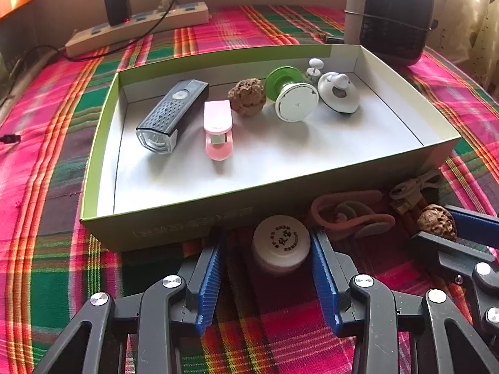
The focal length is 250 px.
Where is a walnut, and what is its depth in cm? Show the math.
Position in the image: (246, 97)
Edge pixels: (241, 80), (253, 115)
Apparent span = sqrt((253 - 241)^2 + (115 - 80)^2) = 37 px
Real span ≈ 2.7 cm
Distance = focal length * real span / apparent span = 250 * 2.7 / 37 = 18.2 cm
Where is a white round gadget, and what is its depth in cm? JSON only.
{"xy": [338, 92], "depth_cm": 19.1}
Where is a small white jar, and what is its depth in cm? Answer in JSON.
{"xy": [280, 244], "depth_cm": 10.8}
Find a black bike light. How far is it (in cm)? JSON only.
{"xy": [171, 114], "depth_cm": 15.4}
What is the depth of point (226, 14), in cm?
39.0
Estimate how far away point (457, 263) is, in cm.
8.8
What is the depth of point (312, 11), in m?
0.444
